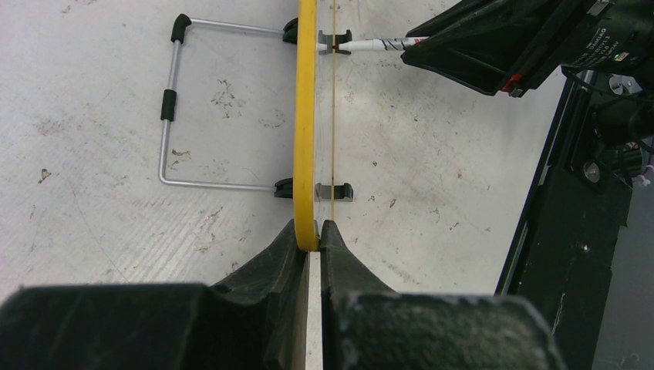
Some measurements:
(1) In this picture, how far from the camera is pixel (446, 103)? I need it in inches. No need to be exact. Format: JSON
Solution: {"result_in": 15}
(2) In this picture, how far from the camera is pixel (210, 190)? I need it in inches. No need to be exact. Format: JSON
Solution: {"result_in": 11}
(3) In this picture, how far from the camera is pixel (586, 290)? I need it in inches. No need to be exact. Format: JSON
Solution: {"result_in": 16}
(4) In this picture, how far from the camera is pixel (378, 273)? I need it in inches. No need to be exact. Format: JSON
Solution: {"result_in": 13}
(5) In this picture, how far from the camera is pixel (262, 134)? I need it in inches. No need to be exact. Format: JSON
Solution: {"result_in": 12}
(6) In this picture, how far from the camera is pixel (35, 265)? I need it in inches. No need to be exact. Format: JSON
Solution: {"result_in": 9}
